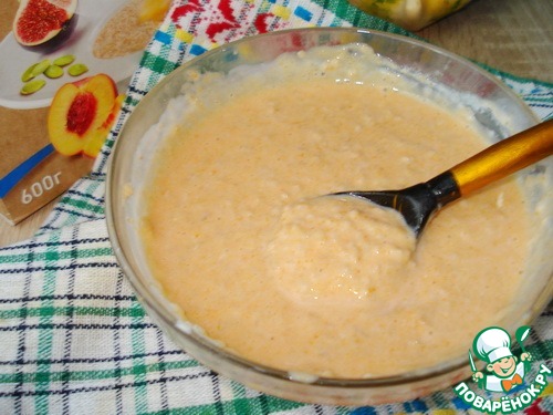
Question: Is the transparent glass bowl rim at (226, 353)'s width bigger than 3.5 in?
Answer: Yes.

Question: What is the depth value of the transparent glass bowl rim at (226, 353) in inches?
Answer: ~19.6 in.

